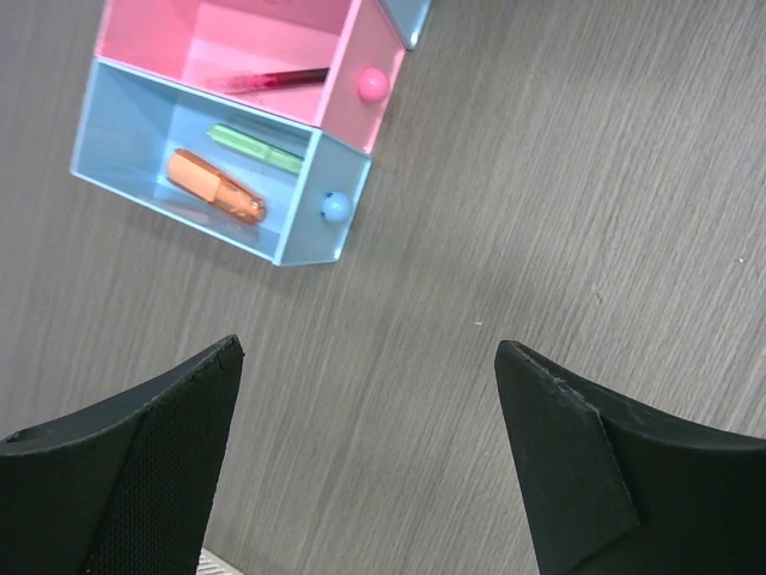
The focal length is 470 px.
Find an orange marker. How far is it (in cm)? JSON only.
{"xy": [189, 173], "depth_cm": 33.5}
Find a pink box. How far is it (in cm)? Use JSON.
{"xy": [193, 42], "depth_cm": 34.6}
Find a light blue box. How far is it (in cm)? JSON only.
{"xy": [139, 116], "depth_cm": 32.5}
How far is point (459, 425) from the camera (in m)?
0.298
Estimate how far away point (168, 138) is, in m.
0.354
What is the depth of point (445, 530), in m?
0.302
